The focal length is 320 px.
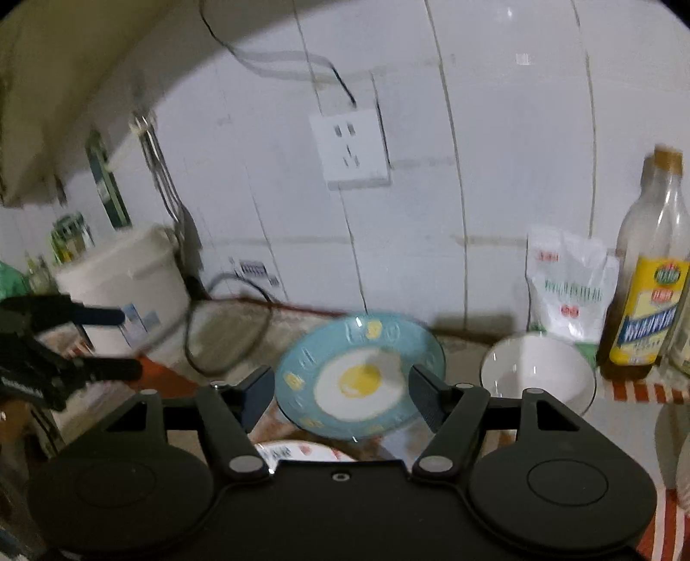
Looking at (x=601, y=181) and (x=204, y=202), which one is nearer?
(x=601, y=181)

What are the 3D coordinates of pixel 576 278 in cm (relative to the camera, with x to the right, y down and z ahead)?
(25.8, -2.2, 28.0)

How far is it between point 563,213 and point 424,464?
0.332 m

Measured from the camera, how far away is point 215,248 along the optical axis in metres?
0.587

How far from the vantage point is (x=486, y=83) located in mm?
239

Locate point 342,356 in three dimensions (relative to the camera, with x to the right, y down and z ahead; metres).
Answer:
(0.004, 0.076, 0.420)

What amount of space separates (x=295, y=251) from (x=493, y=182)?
30.7cm

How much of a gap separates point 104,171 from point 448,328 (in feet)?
2.835

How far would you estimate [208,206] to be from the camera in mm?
531

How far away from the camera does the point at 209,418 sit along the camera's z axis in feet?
0.243

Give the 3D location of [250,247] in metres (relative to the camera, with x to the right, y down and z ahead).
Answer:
(-0.154, -0.089, 0.535)

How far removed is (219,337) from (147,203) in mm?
382

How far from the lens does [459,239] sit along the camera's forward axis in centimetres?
35.3

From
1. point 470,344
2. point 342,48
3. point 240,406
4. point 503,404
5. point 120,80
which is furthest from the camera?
point 120,80

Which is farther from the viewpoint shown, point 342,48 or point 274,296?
point 274,296

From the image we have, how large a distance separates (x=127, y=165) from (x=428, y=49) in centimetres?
69.0

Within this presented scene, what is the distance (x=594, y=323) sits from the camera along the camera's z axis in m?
0.268

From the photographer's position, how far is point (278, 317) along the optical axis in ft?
1.774

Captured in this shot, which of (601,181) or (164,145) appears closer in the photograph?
(601,181)

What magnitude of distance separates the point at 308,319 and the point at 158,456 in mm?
463

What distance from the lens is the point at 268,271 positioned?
547 mm

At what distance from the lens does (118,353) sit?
0.486 meters

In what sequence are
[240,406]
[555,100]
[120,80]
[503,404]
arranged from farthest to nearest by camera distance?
[120,80] → [555,100] → [240,406] → [503,404]
